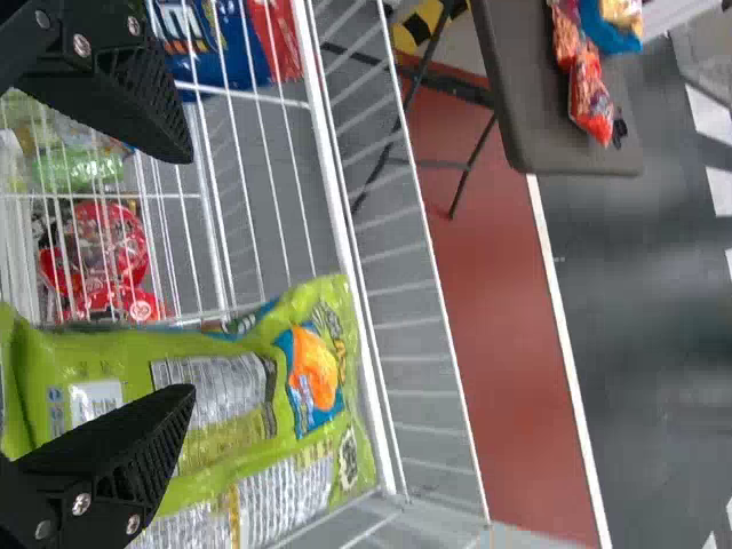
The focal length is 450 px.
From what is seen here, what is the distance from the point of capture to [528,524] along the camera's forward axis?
6.603 ft

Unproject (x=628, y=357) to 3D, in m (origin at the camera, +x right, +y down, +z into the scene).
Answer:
(1.647, 0.549, 2.865)

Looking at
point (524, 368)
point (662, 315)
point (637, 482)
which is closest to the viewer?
point (524, 368)

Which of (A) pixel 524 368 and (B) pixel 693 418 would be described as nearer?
(A) pixel 524 368

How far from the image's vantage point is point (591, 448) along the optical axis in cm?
242.3

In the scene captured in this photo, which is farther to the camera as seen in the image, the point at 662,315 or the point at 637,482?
the point at 662,315

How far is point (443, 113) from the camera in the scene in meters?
2.022

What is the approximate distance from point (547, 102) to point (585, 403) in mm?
1955

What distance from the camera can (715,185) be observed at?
4818mm

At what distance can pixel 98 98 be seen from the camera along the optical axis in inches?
4.57

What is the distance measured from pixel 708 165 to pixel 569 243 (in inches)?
135.84

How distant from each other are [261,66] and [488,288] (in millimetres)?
1807

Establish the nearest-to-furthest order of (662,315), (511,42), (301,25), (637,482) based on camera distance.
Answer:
1. (301,25)
2. (511,42)
3. (637,482)
4. (662,315)

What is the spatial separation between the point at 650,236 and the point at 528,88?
3011mm

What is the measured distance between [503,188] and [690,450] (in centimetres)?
259.6

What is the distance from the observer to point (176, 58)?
38.0cm

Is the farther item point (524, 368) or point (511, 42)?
point (524, 368)

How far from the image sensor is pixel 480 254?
206.4cm

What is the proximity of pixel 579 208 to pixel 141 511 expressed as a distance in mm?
2984

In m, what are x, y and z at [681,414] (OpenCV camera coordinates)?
(2.264, 1.047, 3.261)

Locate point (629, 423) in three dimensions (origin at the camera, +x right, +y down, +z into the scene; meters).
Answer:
(1.586, 0.936, 2.743)

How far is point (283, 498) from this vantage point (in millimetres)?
271

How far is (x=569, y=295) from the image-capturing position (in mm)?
2513
